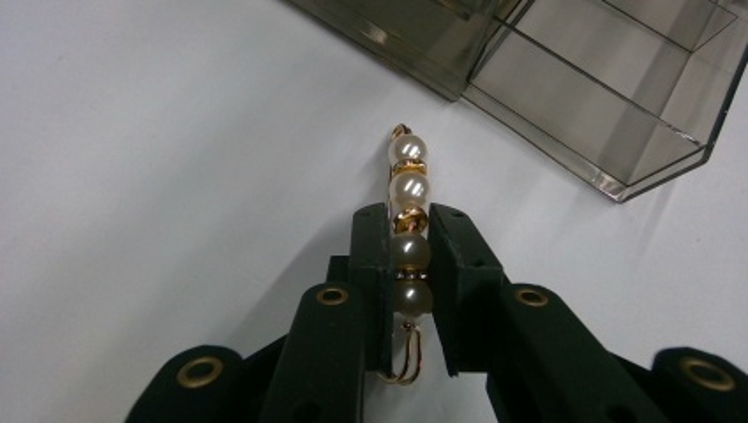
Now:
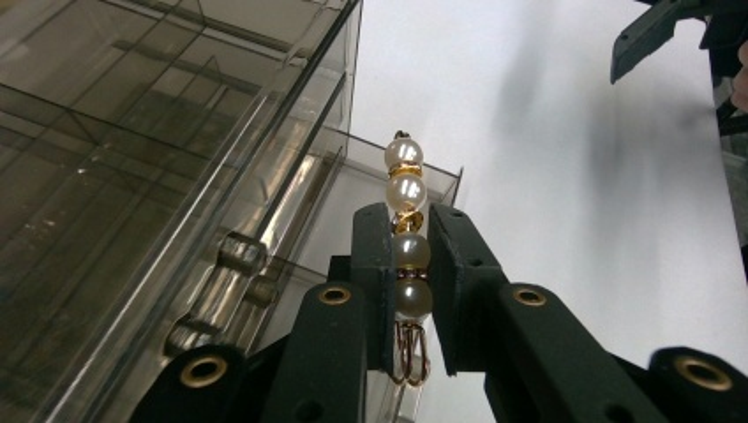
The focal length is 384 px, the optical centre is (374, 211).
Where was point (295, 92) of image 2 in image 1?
out of view
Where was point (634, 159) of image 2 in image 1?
out of view
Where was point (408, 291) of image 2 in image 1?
moved
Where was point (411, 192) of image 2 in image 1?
moved
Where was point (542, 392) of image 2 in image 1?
on the gripper
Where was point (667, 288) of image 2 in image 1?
out of view
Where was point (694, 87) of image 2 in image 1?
out of view
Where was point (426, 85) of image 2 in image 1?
out of view
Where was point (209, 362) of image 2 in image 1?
on the gripper
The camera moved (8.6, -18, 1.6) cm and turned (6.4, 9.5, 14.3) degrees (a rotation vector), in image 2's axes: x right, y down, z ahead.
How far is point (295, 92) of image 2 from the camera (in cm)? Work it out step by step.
Match in image 1: out of view, so can't triangulate
Depth by eye ≈ 12.0 cm
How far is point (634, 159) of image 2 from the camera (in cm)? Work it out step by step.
Match in image 1: out of view, so can't triangulate
Depth by eye ≈ 26.3 cm
